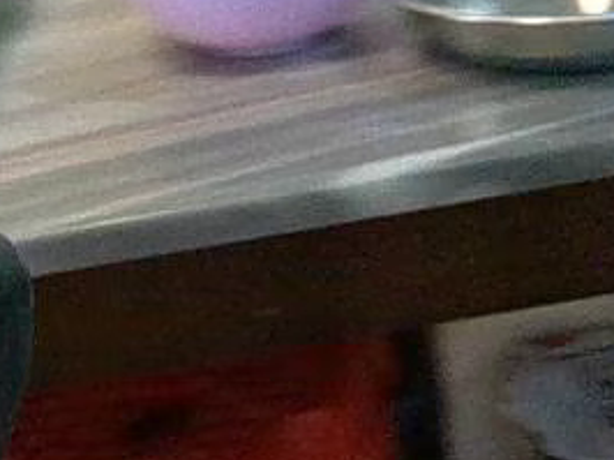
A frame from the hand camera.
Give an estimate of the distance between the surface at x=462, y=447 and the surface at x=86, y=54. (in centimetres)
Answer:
68.1
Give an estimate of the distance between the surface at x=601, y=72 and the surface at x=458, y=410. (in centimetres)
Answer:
66.5
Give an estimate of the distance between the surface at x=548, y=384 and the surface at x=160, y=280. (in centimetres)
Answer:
66.4
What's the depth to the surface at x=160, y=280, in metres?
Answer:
0.340
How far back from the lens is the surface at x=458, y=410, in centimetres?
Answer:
99.5
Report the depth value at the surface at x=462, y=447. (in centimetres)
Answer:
101.9
